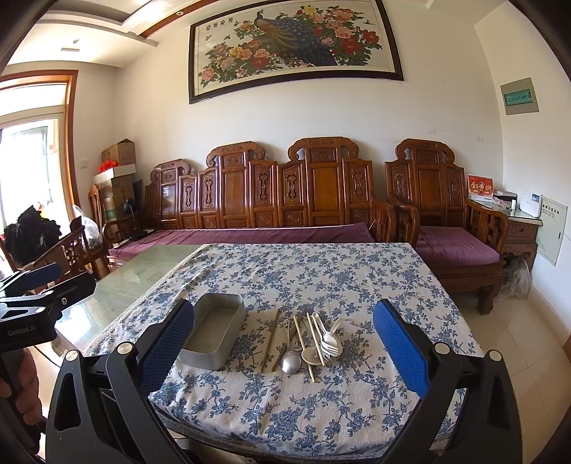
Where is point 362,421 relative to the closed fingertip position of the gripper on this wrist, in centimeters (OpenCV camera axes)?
(12.5, 25.4, 11.9)

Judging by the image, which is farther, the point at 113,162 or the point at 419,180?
the point at 113,162

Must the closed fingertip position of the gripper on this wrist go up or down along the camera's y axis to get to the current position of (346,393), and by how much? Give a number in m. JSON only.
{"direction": "down", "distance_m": 0.232}

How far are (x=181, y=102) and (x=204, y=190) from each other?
36.25 inches

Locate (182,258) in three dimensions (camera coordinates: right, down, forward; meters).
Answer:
(-0.465, 0.082, 0.933)

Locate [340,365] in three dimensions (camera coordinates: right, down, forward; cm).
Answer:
(11.2, 24.4, 37.4)

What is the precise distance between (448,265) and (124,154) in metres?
2.845

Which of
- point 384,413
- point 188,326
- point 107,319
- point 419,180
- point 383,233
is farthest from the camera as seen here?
point 419,180

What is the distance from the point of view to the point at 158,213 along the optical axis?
75.31 inches

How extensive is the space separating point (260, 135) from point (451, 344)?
173.8 cm

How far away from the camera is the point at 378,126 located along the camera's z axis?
1378 mm

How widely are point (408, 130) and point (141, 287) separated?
75.19 inches

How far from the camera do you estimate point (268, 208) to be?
65.11 inches

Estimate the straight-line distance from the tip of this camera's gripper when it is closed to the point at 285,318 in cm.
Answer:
43.0

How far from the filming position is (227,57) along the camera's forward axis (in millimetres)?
1364

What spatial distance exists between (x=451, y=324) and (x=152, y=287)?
95.1 centimetres

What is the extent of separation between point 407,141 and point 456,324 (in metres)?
1.415

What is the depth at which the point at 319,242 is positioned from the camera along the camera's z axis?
127.8 cm

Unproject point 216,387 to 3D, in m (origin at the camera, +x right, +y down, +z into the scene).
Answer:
(-0.129, 0.279, 0.338)

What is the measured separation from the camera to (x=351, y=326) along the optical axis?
0.476 meters

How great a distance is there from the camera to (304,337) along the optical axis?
461 mm

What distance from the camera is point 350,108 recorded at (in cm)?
138.1

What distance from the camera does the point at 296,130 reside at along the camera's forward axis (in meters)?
1.528

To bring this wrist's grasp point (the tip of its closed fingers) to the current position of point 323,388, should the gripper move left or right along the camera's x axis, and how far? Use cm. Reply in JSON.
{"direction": "right", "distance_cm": 6.9}

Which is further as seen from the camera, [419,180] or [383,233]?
[419,180]

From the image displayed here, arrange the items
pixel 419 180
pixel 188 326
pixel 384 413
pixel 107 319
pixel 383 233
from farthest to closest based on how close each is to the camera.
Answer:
pixel 419 180, pixel 383 233, pixel 107 319, pixel 384 413, pixel 188 326

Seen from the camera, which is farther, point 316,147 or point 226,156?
point 226,156
